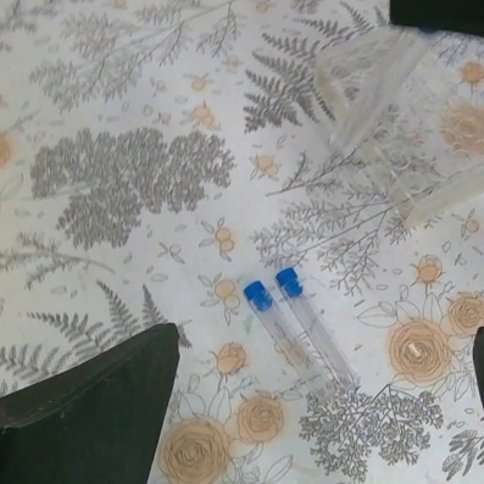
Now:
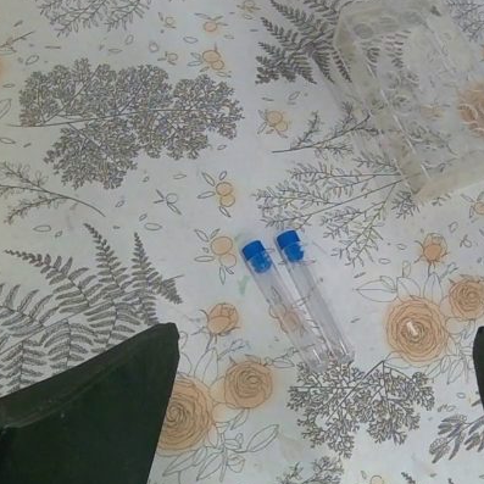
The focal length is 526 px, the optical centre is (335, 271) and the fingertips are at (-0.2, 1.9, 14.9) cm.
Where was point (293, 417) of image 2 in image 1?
[306, 447]
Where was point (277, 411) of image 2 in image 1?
[290, 442]
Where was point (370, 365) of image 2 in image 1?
[376, 389]
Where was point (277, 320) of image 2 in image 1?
[283, 354]
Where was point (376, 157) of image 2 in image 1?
[365, 188]
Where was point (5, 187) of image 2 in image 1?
[23, 255]
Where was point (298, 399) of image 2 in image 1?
[309, 428]
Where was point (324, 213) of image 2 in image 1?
[320, 248]
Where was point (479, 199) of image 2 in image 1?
[470, 217]
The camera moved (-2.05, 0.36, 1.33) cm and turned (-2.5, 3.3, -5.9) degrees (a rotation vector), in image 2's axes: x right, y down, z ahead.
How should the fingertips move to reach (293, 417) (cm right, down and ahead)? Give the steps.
Same point in image 1: (306, 447)
Lens distortion: small
With the camera's turn undone = (306, 447) rotated by (2.5, -3.3, 5.9) degrees = (259, 417)
Disparity in x = 259 − 293 = -34 px
Pixels from centre = 259 − 335 = -76 px
Depth = (focal length × move right − pixels from centre × move ahead) / disparity = (526 × (-2.05) − (-76) × 1.33) / (-34) = (-1078.3 − (-101.08)) / (-34) = -977.22 / (-34) = 28.7 cm
Right of the camera = (x − centre x) × depth / focal length = (293 − 335) × 28.7 / 526 = -2.3 cm
Down from the camera = (y − centre y) × depth / focal length = (417 − 271) × 28.7 / 526 = 8.0 cm
Offset = (right, down, depth) − fingertips = (-2.3, 8.0, 28.7) − (-0.2, 1.9, 14.9) = (-2.1, 6.1, 13.8) cm
Is that point where the fingertips would close? no
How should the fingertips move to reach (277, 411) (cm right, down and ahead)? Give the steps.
Same point in image 1: (290, 442)
Lens distortion: small
With the camera's turn undone = (290, 442) rotated by (2.5, -3.3, 5.9) degrees = (244, 411)
Disparity in x = 244 − 277 = -33 px
Pixels from centre = 244 − 335 = -91 px
Depth = (focal length × move right − pixels from centre × move ahead) / disparity = (526 × (-2.05) − (-91) × 1.33) / (-33) = (-1078.3 − (-121.03)) / (-33) = -957.27 / (-33) = 29.0 cm
Right of the camera = (x − centre x) × depth / focal length = (277 − 335) × 29.0 / 526 = -3.2 cm
Down from the camera = (y − centre y) × depth / focal length = (411 − 271) × 29.0 / 526 = 7.7 cm
Offset = (right, down, depth) − fingertips = (-3.2, 7.7, 29.0) − (-0.2, 1.9, 14.9) = (-3.0, 5.8, 14.1) cm
Is that point where the fingertips would close? no
